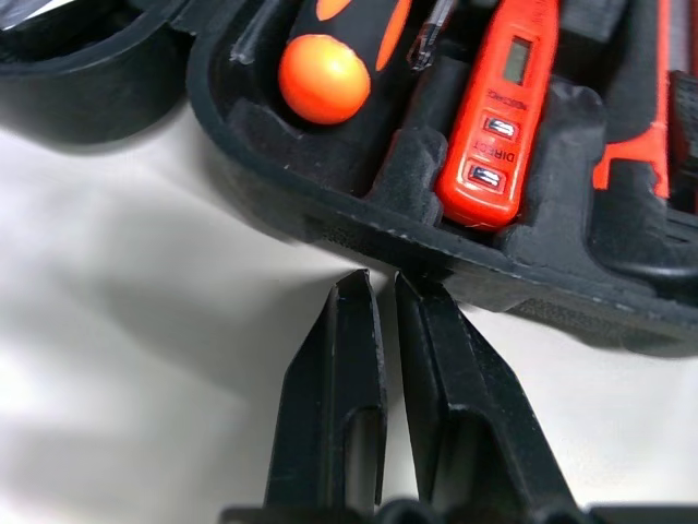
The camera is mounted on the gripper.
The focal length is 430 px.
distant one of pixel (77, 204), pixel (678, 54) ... pixel (678, 54)
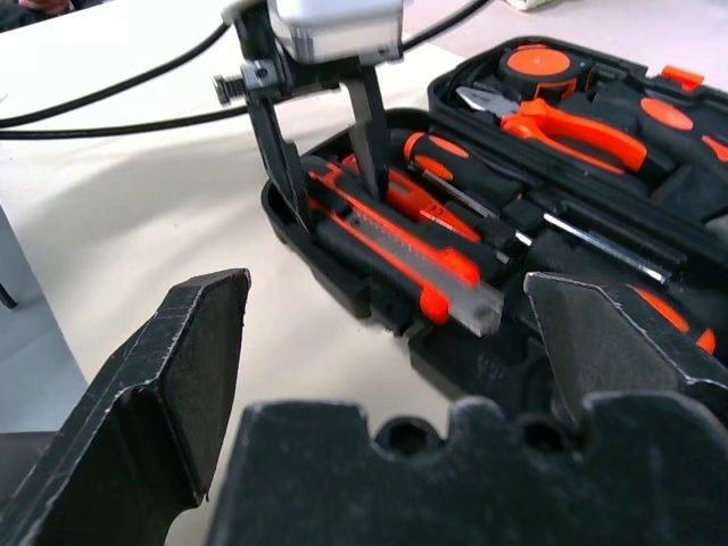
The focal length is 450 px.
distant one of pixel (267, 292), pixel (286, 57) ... pixel (267, 292)
